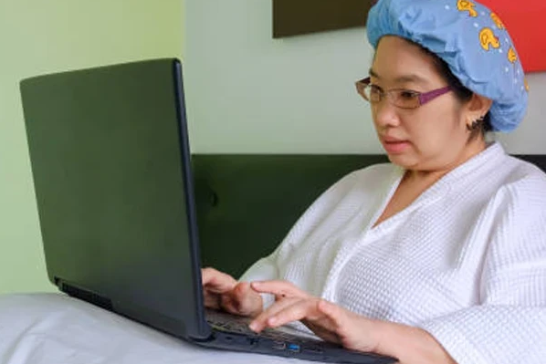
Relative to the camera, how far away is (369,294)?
1158 mm

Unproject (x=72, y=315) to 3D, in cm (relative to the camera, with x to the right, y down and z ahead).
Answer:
(-25, 16, 103)

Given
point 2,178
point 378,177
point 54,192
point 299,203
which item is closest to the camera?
point 54,192

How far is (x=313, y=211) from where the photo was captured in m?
1.49

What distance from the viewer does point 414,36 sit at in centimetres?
119

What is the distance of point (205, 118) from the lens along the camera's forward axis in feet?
7.84

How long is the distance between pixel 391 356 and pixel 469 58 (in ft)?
1.46

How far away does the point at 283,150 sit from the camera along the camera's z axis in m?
2.07

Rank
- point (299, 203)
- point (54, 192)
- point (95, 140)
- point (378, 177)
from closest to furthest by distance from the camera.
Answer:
point (95, 140), point (54, 192), point (378, 177), point (299, 203)

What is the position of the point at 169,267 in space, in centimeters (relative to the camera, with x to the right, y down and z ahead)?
(-11, 9, 85)

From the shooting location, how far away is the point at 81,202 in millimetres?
1033

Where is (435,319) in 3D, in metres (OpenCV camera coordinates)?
(0.20, 0.17, 1.01)

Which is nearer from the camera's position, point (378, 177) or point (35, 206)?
point (378, 177)

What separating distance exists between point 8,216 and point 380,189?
45.7 inches

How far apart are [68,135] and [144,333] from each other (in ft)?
0.86

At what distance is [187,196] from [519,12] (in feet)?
2.74

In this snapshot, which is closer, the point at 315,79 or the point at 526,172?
the point at 526,172

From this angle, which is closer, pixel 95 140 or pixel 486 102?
pixel 95 140

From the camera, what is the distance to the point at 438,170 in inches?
50.9

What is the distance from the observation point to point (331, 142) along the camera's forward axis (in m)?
1.89

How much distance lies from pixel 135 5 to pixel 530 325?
1.69 meters

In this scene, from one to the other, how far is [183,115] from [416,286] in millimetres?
487

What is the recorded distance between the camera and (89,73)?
926 mm
